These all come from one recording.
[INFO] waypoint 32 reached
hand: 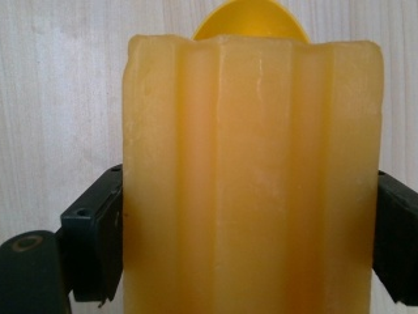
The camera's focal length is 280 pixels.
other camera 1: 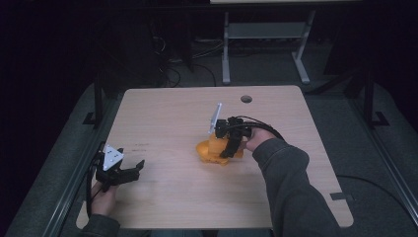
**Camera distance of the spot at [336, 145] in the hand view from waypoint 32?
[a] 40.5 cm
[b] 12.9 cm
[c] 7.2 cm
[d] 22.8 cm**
c

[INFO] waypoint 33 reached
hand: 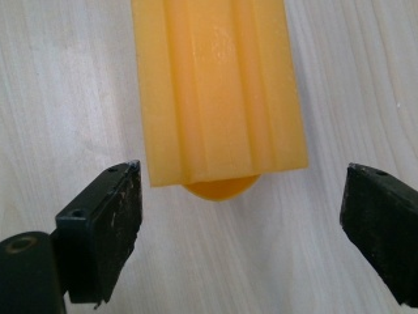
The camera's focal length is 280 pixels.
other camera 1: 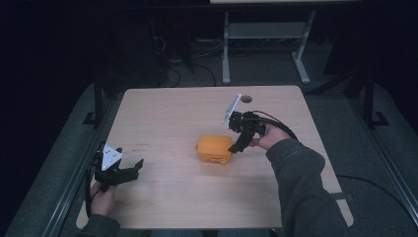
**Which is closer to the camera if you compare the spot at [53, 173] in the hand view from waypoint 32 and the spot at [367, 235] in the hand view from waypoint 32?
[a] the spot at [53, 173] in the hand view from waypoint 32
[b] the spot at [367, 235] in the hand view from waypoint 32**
b

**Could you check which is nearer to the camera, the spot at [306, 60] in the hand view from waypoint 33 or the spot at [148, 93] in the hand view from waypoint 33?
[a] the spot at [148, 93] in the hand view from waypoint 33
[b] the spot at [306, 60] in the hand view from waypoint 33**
a

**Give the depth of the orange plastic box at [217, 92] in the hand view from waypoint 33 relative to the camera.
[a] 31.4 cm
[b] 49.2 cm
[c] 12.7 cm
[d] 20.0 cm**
c

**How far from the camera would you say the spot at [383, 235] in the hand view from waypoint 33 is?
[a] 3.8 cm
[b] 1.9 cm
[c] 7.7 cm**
c

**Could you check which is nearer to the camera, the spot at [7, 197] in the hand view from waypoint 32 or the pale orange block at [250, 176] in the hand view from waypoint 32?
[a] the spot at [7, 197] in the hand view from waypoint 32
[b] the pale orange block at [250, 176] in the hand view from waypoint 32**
b

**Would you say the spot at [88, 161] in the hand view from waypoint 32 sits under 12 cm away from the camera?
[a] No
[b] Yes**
a

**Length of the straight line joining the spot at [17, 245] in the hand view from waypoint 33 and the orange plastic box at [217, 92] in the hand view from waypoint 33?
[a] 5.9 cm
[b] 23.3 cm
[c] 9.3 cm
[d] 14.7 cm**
c

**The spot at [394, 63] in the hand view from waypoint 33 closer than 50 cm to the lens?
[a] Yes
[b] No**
a

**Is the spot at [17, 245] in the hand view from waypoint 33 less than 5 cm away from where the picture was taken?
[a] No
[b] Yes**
a

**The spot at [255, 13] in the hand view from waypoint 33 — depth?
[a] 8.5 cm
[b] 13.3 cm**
b

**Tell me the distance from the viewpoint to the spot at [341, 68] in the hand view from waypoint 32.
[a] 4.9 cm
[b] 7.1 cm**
b

